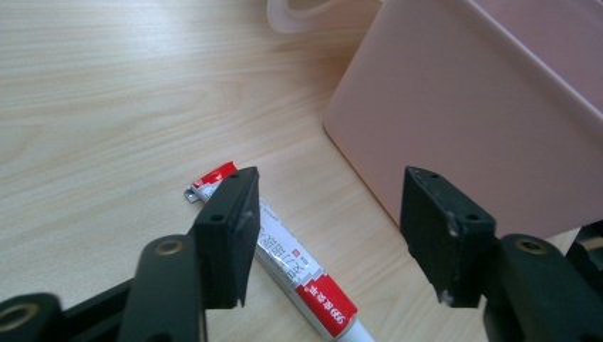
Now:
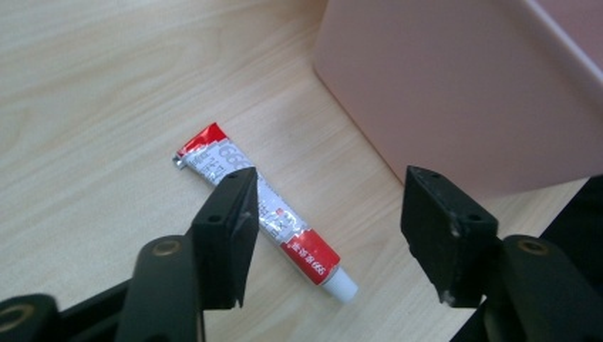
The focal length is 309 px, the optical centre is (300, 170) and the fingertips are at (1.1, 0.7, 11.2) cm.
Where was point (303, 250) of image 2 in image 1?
[321, 294]
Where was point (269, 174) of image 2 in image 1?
[283, 217]
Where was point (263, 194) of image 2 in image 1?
[279, 233]
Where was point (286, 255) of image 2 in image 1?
[300, 303]
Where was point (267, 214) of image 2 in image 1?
[283, 253]
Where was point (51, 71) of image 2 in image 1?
[73, 95]
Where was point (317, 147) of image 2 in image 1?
[327, 197]
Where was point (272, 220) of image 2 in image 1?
[289, 260]
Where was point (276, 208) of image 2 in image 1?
[292, 249]
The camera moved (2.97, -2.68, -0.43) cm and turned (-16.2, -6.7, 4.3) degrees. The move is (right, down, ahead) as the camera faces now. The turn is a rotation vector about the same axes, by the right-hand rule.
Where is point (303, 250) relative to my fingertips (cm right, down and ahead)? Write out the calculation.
Match in image 1: (321, 294)
Lens distortion: small
Without the rotation = (321, 294) rotated by (16.2, 6.7, -4.3) degrees = (361, 199)
Shift in x = 361 - 303 = 58 px
Pixels from centre = 361 - 300 = 61 px
Depth = (focal length × move right - pixels from centre × move ahead) / shift = (309 × 2.97 - 61 × (-0.43)) / 58 = (917.73 - (-26.23)) / 58 = 943.96 / 58 = 16.3 cm
Right of the camera = (x - centre x) × depth / focal length = (303 - 300) × 16.3 / 309 = 0.2 cm
Down from the camera = (y - centre y) × depth / focal length = (250 - 170) × 16.3 / 309 = 4.2 cm
From the fingertips = (right, down, depth) - fingertips = (0.2, 4.2, 16.3) - (1.1, 0.7, 11.2) = (-0.9, 3.5, 5.1) cm
If I closed now, would that point be between the fingertips? no
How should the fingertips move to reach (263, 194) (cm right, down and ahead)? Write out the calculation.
Match in image 1: (279, 233)
Lens distortion: small
Without the rotation = (279, 233) rotated by (16.2, 6.7, -4.3) degrees = (317, 145)
Shift in x = 317 - 263 = 54 px
Pixels from centre = 317 - 300 = 17 px
Depth = (focal length × move right - pixels from centre × move ahead) / shift = (309 × 2.97 - 17 × (-0.43)) / 54 = (917.73 - (-7.31)) / 54 = 925.04 / 54 = 17.1 cm
Right of the camera = (x - centre x) × depth / focal length = (263 - 300) × 17.1 / 309 = -2.0 cm
Down from the camera = (y - centre y) × depth / focal length = (194 - 170) × 17.1 / 309 = 1.3 cm
From the fingertips = (right, down, depth) - fingertips = (-2.0, 1.3, 17.1) - (1.1, 0.7, 11.2) = (-3.1, 0.6, 5.9) cm
If I closed now, would that point be between the fingertips? no
